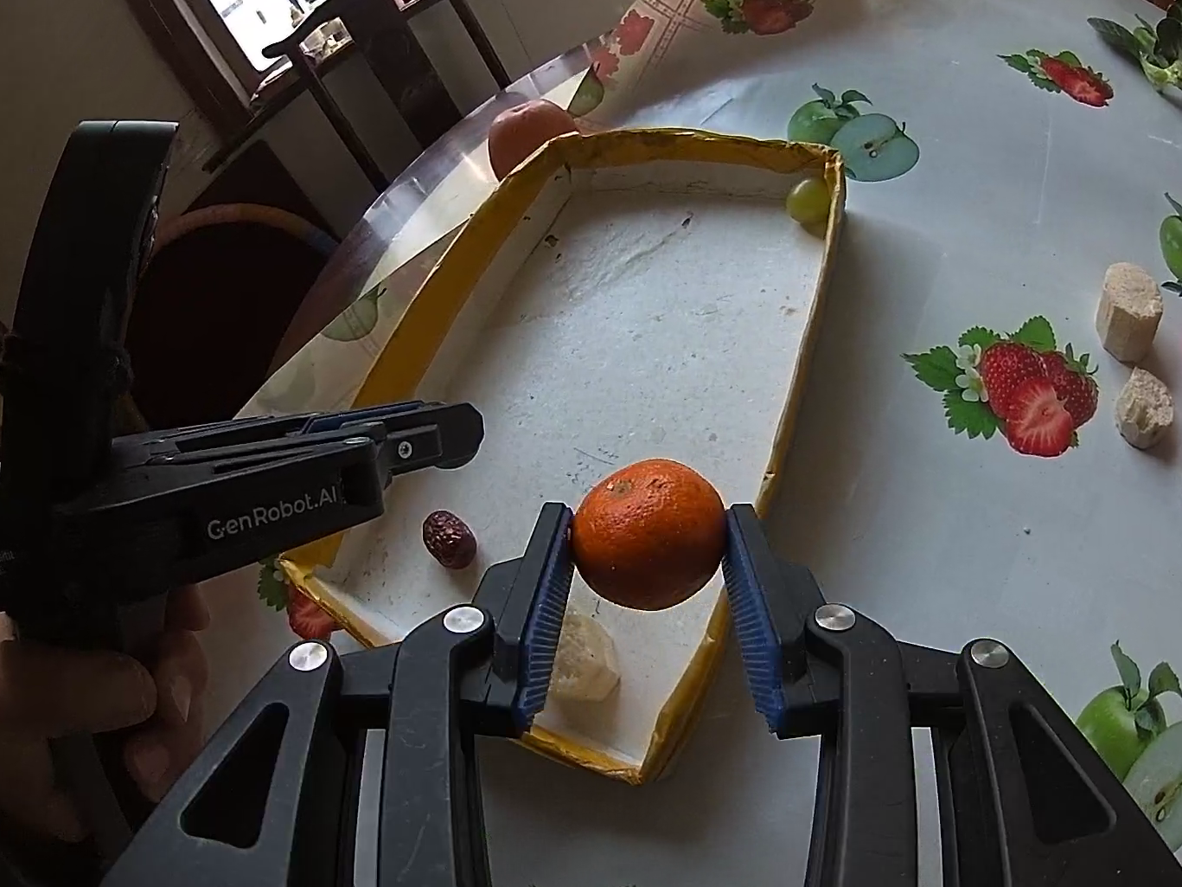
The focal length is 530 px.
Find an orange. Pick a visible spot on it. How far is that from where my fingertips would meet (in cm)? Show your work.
Where the fingertips would meet: pixel (648, 527), depth ≈ 12.9 cm
Orange: pixel (650, 532), depth ≈ 10.2 cm
Ahead = object depth − fingertip depth = 10.2 − 12.9 = -2.7 cm
Right of the fingertips ≈ 0.0 cm
Down from the fingertips ≈ -0.7 cm
Total distance = √(ahead² + right² + down²) = √((-2.7)² + 0.0² + (-0.7)²) = 2.8 cm
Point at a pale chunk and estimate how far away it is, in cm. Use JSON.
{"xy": [584, 660], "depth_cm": 14.7}
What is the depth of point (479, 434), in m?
0.19
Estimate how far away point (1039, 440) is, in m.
0.17
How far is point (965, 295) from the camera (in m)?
0.22
